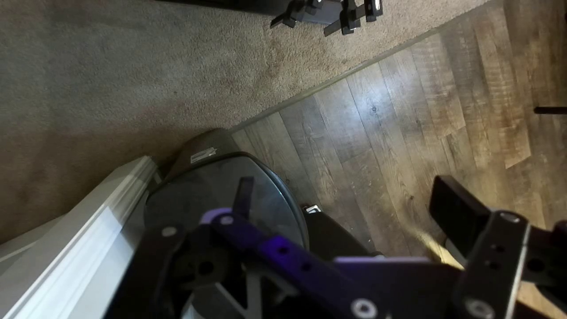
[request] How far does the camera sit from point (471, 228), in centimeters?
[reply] 12.9 cm
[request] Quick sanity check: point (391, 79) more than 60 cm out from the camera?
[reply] yes
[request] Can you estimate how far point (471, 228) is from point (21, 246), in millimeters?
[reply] 1237 mm
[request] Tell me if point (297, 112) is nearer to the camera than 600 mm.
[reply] no
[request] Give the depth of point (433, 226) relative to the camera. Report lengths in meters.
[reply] 1.696 m
